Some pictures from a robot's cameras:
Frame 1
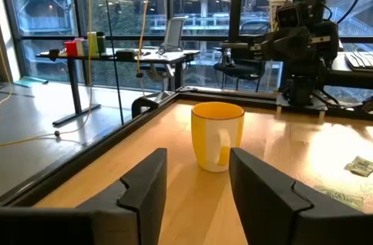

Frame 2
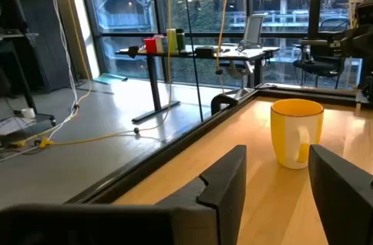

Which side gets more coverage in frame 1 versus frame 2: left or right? Right
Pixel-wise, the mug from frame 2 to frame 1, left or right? Left
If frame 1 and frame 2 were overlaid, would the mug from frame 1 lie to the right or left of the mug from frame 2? Left
